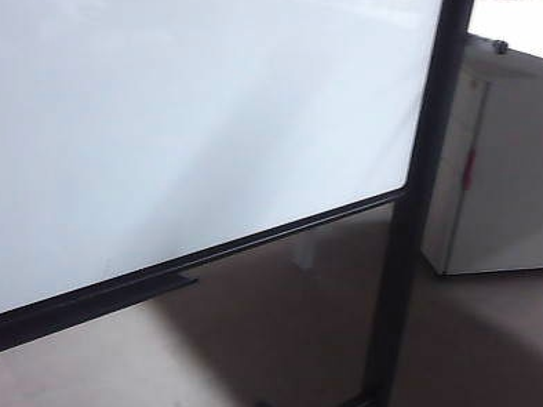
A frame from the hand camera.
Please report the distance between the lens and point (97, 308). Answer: About 50.9 centimeters from the camera.
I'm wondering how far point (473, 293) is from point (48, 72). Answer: Roughly 155.6 centimeters.
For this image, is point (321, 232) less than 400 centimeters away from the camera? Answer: yes
